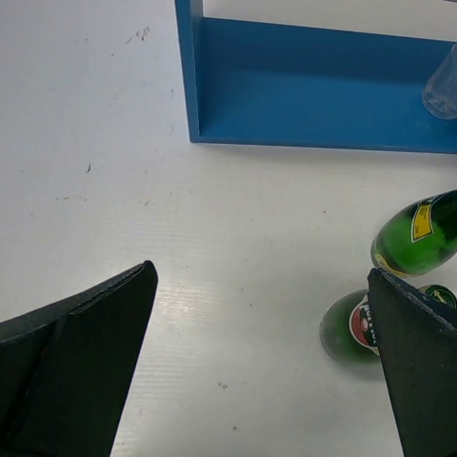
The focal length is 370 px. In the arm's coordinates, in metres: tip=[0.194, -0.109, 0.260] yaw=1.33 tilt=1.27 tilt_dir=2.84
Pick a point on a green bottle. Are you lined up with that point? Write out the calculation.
Green bottle: pixel (347, 337)
Going straight down, the gripper lands at: (225, 338)
Offset right in the picture ≈ 0.098 m
Offset up in the picture ≈ -0.005 m
Picture right, in the arm's axes = (cos(yaw), sin(yaw)) = (cos(1.33), sin(1.33)) = (0.238, 0.971)
Picture up, in the arm's axes = (-sin(yaw), cos(yaw)) = (-0.971, 0.238)
Move = offset right × picture right + offset up × picture up = 0.098 × (0.238, 0.971) + (-0.005) × (-0.971, 0.238) = (0.028, 0.094) m
Goal = tip + move = (0.194, -0.109) + (0.028, 0.094) = (0.222, -0.015) m
Length of the move = √(0.028² + 0.094²) = 0.098 m
Lined up (within 0.02 m)? 0.098 ≥ 0.02, so no
